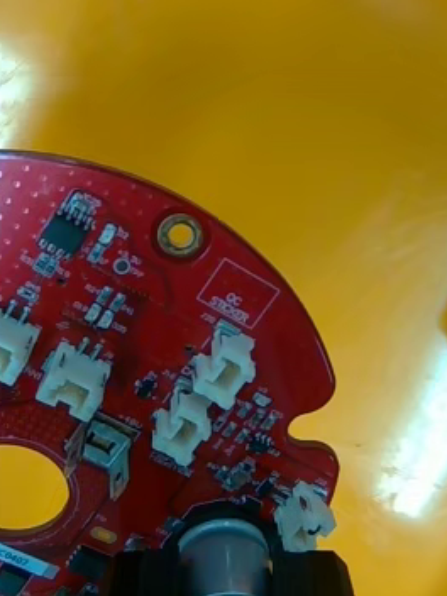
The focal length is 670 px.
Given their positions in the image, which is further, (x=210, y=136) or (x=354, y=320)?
(x=354, y=320)

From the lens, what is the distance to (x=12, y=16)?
0.515ft

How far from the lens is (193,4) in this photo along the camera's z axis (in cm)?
16.0

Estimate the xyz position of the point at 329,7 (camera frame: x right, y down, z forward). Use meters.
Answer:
(0.027, -0.073, 0.163)

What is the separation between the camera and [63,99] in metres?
0.166

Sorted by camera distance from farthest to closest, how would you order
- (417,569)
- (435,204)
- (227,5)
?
(417,569) > (435,204) > (227,5)

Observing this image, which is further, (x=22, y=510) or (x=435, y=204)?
(x=22, y=510)

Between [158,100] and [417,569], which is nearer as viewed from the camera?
[158,100]

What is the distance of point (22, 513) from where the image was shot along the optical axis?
8.34 inches

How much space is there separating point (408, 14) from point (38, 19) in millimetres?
93

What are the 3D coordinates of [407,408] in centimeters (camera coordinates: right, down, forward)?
(5.9, 3.5, 21.4)

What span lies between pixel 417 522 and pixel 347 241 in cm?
10.8

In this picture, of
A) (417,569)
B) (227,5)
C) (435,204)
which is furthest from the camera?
(417,569)

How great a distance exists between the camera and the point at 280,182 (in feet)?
0.591

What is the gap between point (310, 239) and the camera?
18.8cm

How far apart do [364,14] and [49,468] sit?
0.518 ft

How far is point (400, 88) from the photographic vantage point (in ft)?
0.569

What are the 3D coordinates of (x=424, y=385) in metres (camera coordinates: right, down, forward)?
(0.063, 0.027, 0.211)

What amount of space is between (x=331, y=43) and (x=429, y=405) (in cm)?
11.7

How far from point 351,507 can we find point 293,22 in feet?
0.510

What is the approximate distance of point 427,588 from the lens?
0.247 metres

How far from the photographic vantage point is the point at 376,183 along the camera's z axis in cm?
18.3

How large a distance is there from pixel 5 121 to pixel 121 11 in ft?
0.131
